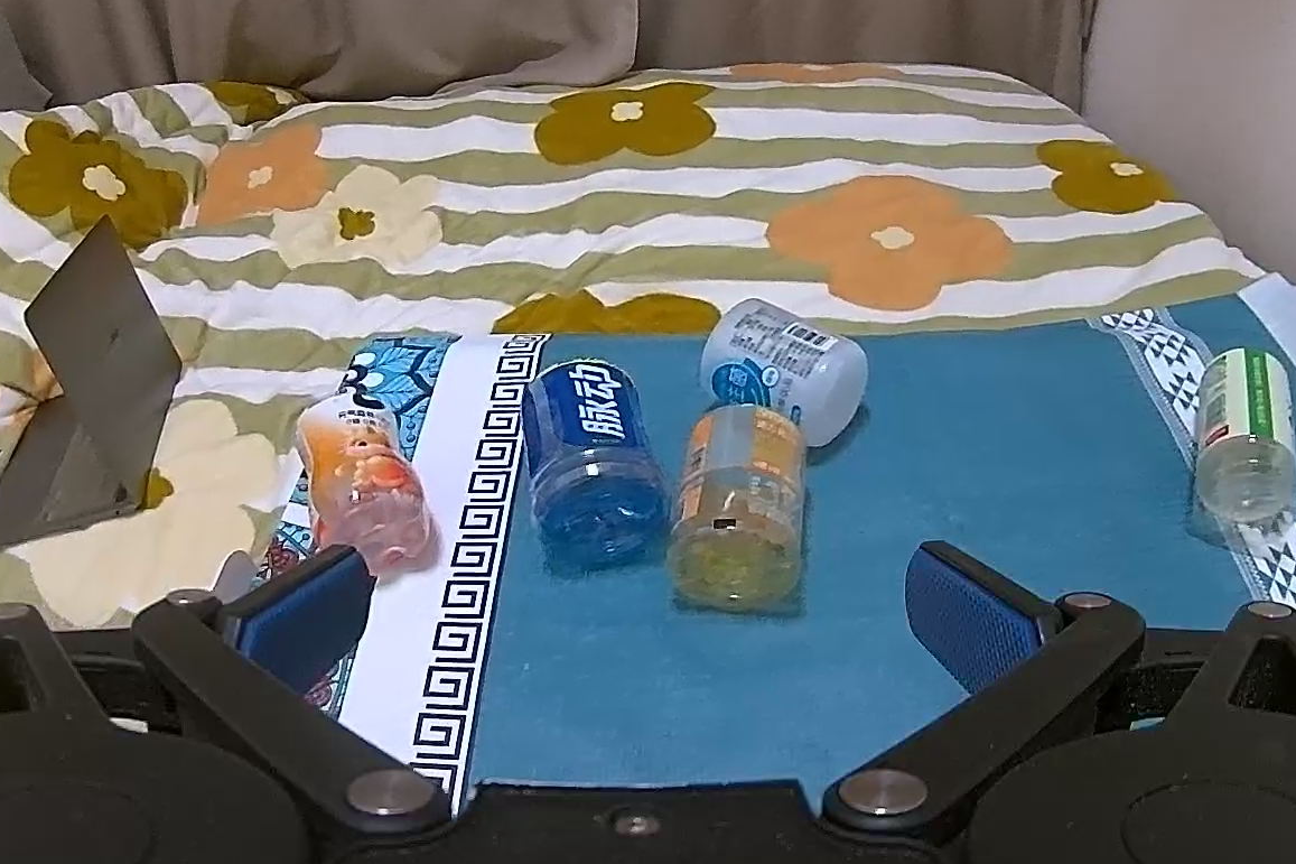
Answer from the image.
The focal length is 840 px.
Which would be the incorrect pick if the instruction was 'take the one on the right in this view', the pink cup at column 370, row 486 or the half-open grey laptop?
(1) the pink cup
(2) the half-open grey laptop
Answer: 2
To get the half-open grey laptop sliding toward the pale blue-white cup at column 784, row 369, which side of it do I hit, right or left, camera view?
(1) right
(2) left
Answer: 2
If you faced the camera, which of your ears, left or right, would be farther from the blue cloth at column 991, row 481?
(1) left
(2) right
Answer: 2
Suppose something hits the pink cup at column 370, row 486 on the side next to the blue cup at column 594, row 464. Does the pink cup at column 370, row 486 move left or right in the image?
(1) left
(2) right
Answer: 1
